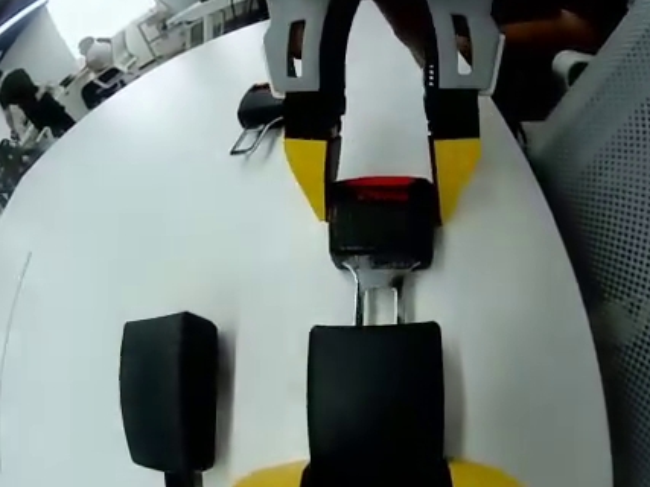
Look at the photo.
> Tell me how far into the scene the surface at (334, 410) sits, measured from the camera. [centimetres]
Estimated at 9.7 cm.
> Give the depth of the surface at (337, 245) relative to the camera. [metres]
Around 0.147 m.
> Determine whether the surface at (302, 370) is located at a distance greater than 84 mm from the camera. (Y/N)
Y
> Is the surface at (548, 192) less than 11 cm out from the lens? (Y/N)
N
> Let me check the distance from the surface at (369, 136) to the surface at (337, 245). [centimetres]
Roughly 10.4 cm.
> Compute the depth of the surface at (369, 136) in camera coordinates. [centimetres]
21.5 cm or so.
